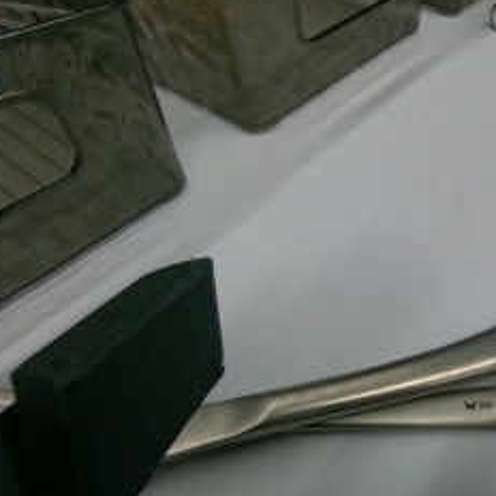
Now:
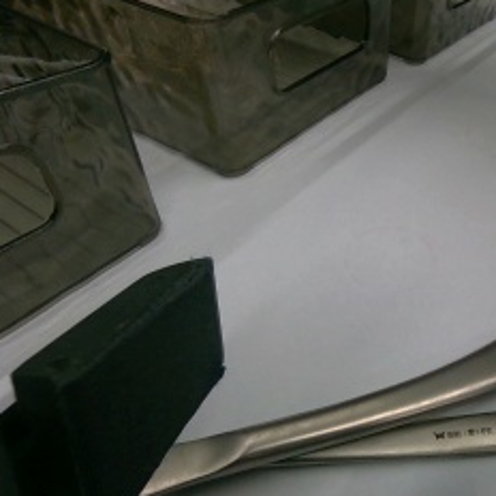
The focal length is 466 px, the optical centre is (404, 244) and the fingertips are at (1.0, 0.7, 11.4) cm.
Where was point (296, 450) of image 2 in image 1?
[321, 415]
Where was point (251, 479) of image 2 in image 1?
[276, 443]
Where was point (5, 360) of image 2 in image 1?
[32, 315]
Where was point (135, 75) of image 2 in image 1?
[157, 24]
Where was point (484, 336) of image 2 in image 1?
out of view
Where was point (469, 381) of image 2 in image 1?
out of view
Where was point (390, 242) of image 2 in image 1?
[420, 203]
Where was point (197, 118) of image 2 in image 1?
[221, 70]
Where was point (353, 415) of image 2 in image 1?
[381, 382]
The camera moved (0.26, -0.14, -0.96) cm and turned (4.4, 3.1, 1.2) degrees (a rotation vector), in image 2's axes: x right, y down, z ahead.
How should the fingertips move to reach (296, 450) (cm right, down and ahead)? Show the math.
Same point in image 1: (321, 415)
Lens distortion: small
With the camera's turn undone = (321, 415) rotated by (-4.4, -3.1, -1.2) degrees = (296, 461)
Disparity in y = 461 - 450 = 11 px
Pixels from centre = 461 - 244 = 217 px
Depth = (focal length × move down - pixels from centre × move ahead) / disparity = (466 × (-0.14) - 217 × (-0.96)) / 11 = (-65.24 - (-208.32)) / 11 = 143.08 / 11 = 13.0 cm
Right of the camera = (x - centre x) × depth / focal length = (296 - 404) × 13.0 / 466 = -3.0 cm
Down from the camera = (y - centre y) × depth / focal length = (450 - 244) × 13.0 / 466 = 5.7 cm
Offset = (right, down, depth) - fingertips = (-3.0, 5.7, 13.0) - (1.0, 0.7, 11.4) = (-4.0, 5.0, 1.6) cm
Would closing now pinch that exact spot? no
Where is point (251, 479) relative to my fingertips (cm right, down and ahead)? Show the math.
Same point in image 1: (276, 443)
Lens distortion: small, but the shift is too small to rely on once the turn is undone
Estimated depth ≈ 13.7 cm
Right of the camera = (x - centre x) × depth / focal length = (251 - 404) × 13.7 / 466 = -4.5 cm
Down from the camera = (y - centre y) × depth / focal length = (479 - 244) × 13.7 / 466 = 6.9 cm
Offset = (right, down, depth) - fingertips = (-4.5, 6.9, 13.7) - (1.0, 0.7, 11.4) = (-5.5, 6.2, 2.3) cm
Would closing now pinch that exact spot? no
